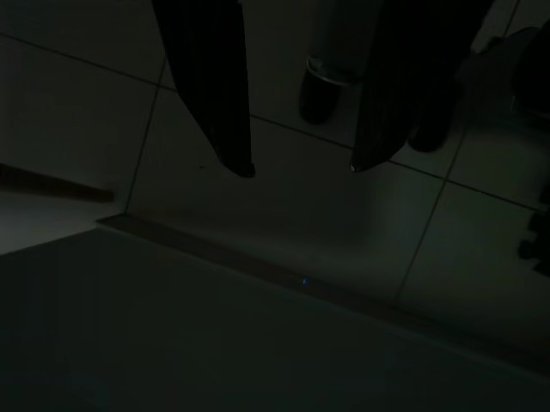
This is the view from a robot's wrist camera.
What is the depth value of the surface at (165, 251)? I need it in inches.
22.6 inches
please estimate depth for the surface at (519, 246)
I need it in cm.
66.4 centimetres
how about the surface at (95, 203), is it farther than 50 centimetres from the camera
yes
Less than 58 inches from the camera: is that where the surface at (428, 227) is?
yes
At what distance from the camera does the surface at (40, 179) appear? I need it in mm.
528 millimetres
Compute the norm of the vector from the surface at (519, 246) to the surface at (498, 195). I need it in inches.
4.6 inches
